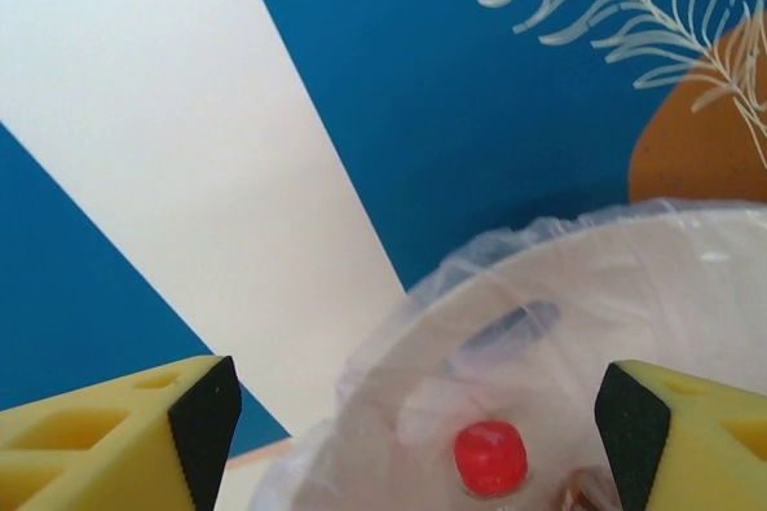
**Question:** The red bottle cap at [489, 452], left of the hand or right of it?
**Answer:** right

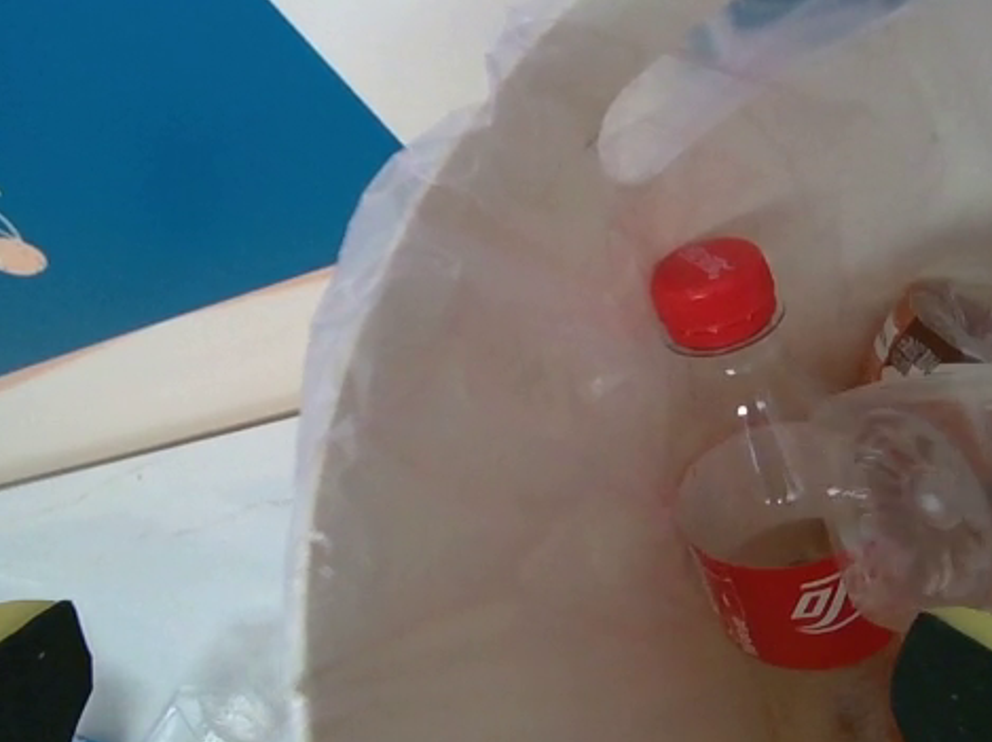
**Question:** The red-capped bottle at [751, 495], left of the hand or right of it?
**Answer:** right

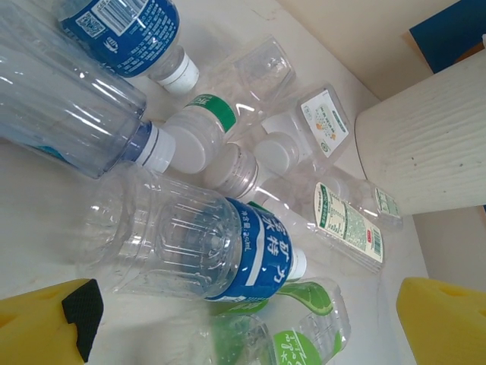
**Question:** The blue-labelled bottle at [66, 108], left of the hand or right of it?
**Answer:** left

